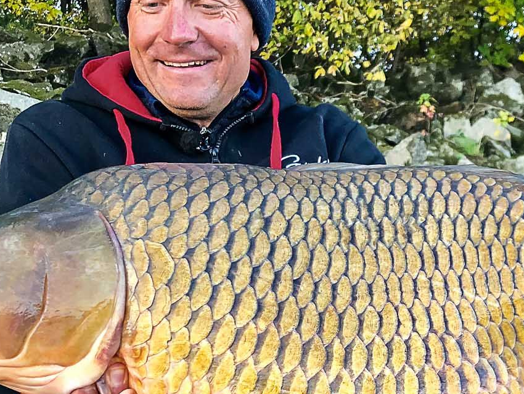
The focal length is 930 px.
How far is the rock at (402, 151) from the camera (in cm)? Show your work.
Edge pixels: (384, 155), (427, 155)
Real span ≈ 22.4 cm
Apparent span = 427 - 384 = 43 px
Distance = focal length · real span / apparent span = 930 · 22.4 / 43 = 484.5 cm
